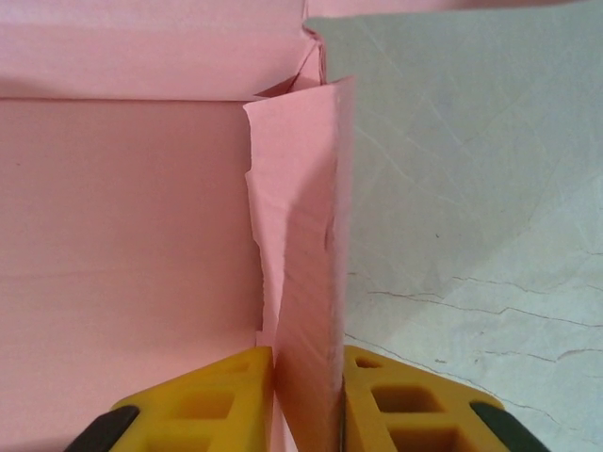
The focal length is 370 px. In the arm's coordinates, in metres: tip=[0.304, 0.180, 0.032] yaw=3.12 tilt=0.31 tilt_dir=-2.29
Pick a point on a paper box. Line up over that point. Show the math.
Paper box: at (176, 131)
Where the gripper would land: (303, 366)
Gap right in the image ≈ -0.027 m
Gap up in the image ≈ 0.058 m
Image right, in the arm's axes = (cos(yaw), sin(yaw)) = (cos(3.12), sin(3.12)) = (-1.000, 0.022)
Image up, in the arm's axes = (-sin(yaw), cos(yaw)) = (-0.022, -1.000)
Move = gap right × image right + gap up × image up = -0.027 × (-1.000, 0.022) + 0.058 × (-0.022, -1.000) = (0.026, -0.059) m
Target = tip + move = (0.304, 0.180) + (0.026, -0.059) = (0.330, 0.121) m
Distance to move = √(0.026² + (-0.059)²) = 0.064 m
Already lined up (within 0.02 m)? 0.064 ≥ 0.02, so no
